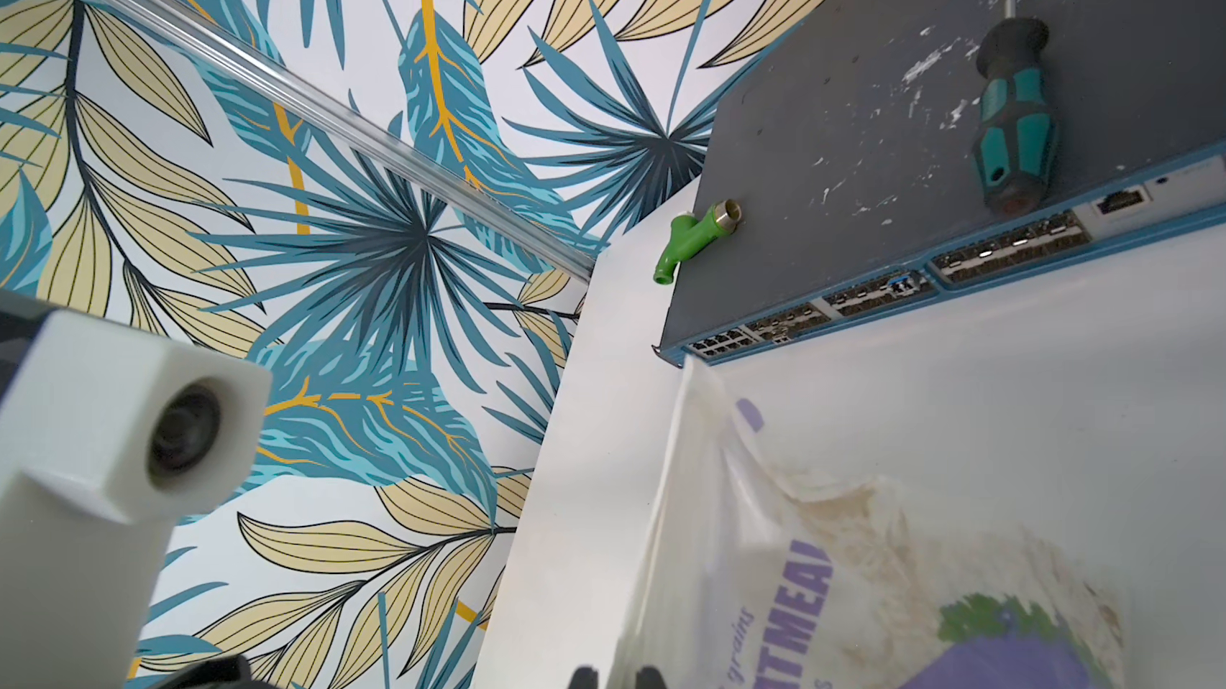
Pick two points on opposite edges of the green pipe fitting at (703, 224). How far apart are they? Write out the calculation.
Actual size ~ 9.2 cm
Endpoints: (657, 263), (733, 200)
Size in pixels = sqrt((733 - 657)**2 + (263 - 200)**2) = 99 px
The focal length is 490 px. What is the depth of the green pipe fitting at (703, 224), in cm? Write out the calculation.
Distance = focal length * actual size / size in pixels = 490 * 9.2 / 99 = 45.5 cm
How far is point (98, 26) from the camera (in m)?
0.583
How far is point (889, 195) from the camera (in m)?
0.289
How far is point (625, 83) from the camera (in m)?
0.556
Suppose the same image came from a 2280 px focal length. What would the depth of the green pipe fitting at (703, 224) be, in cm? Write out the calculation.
Distance = focal length * actual size / size in pixels = 2280 * 9.2 / 99 = 211.9 cm
